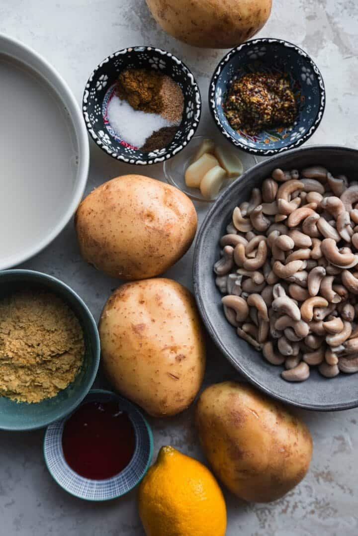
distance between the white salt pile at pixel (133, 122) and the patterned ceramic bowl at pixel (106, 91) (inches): 1.2
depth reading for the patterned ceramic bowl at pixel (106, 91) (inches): 23.0
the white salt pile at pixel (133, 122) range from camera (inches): 23.1
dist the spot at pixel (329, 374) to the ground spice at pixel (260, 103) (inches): 8.1
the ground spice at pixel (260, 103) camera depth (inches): 22.7
